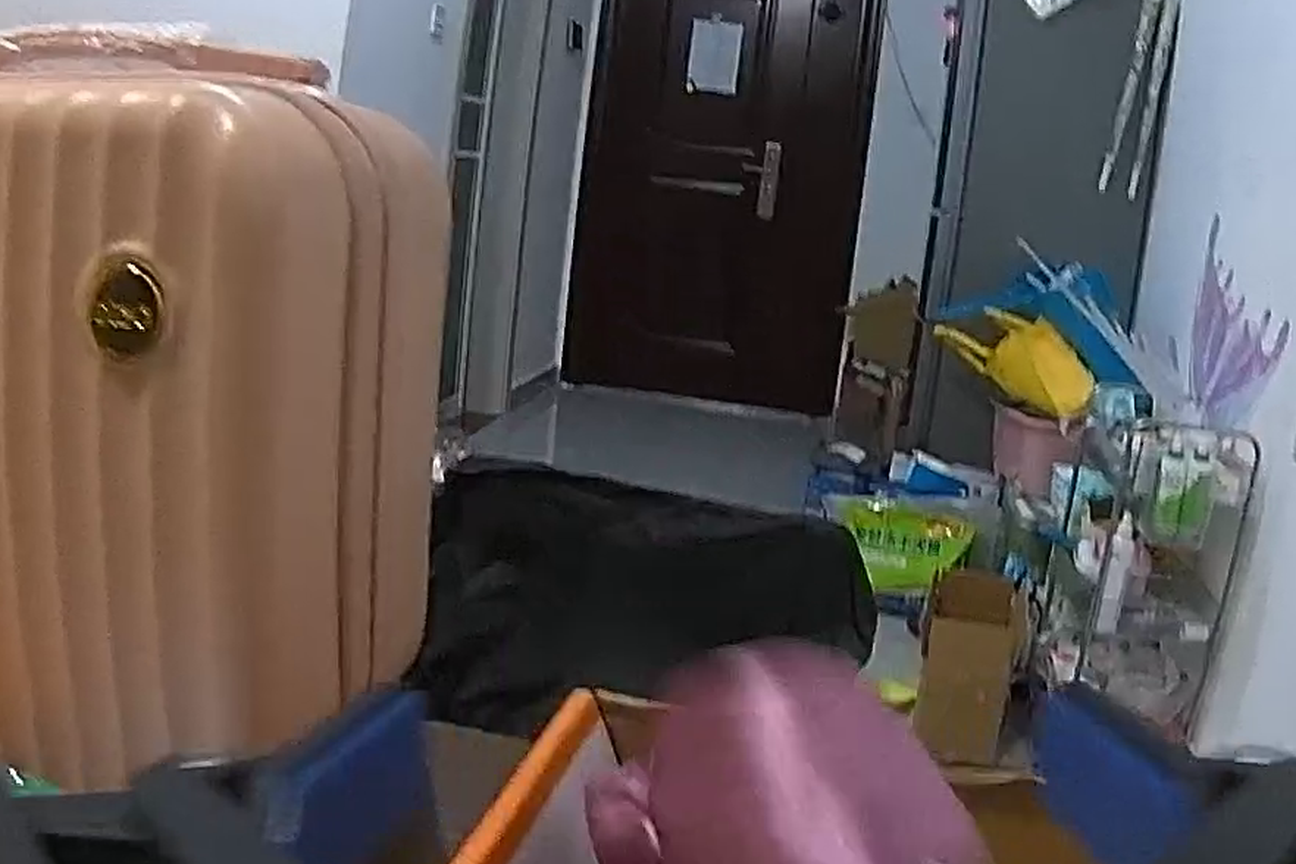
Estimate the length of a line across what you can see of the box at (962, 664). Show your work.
Actual size ≈ 16.7 cm
Edge pixels: (923, 656), (1012, 675)
Apparent size = √((1012 - 923)² + (675 - 656)²) = 91 px
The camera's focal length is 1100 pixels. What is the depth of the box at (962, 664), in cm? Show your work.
Distance = focal length × actual size / apparent size = 1100 × 16.7 / 91 = 201.9 cm
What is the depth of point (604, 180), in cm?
454.2
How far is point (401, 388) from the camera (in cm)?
34.7
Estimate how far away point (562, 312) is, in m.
4.64
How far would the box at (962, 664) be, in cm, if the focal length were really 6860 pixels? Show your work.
Distance = focal length × actual size / apparent size = 6860 × 16.7 / 91 = 1258.9 cm
